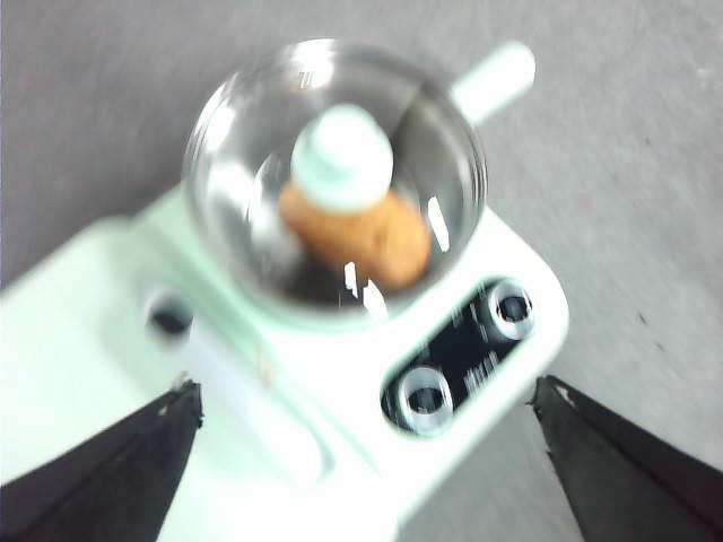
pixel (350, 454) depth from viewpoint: 28.9 cm
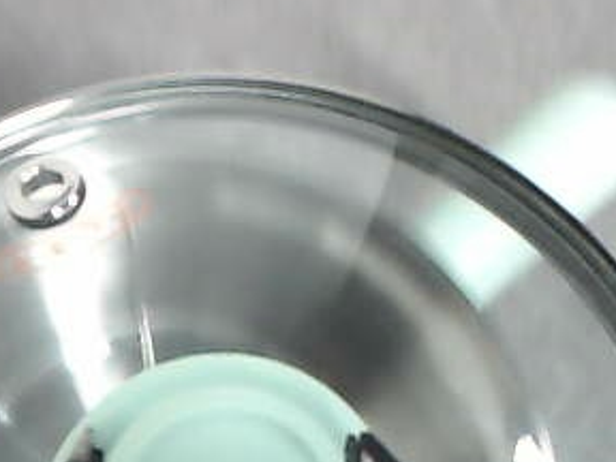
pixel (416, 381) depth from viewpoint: 18.8 cm
